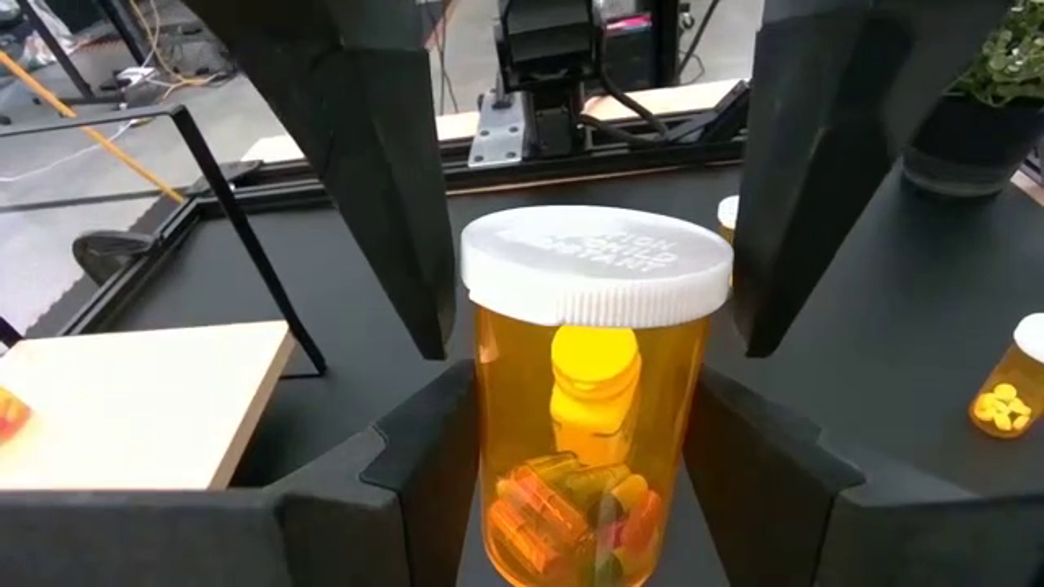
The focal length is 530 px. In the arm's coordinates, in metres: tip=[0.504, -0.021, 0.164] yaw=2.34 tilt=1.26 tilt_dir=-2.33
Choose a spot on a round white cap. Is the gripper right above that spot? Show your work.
Round white cap: pixel (584, 266)
Where the gripper would land: (575, 391)
Gap right in the image ≈ 0.003 m
Gap up in the image ≈ -0.013 m, after correcting for the viewing angle (in raw pixels, the point is above the landing spot)
Image right, in the arm's axes = (cos(yaw), sin(yaw)) = (cos(2.34), sin(2.34)) = (-0.696, 0.718)
Image up, in the arm's axes = (-sin(yaw), cos(yaw)) = (-0.718, -0.696)
Move = gap right × image right + gap up × image up = 0.003 × (-0.696, 0.718) + (-0.013) × (-0.718, -0.696) = (0.007, 0.011) m
New position = tip + move = (0.504, -0.021) + (0.007, 0.011) = (0.511, -0.010) m
Distance to move = √(0.007² + 0.011²) = 0.013 m
Lined up (within 0.02 m)? 0.013 < 0.02, so yes
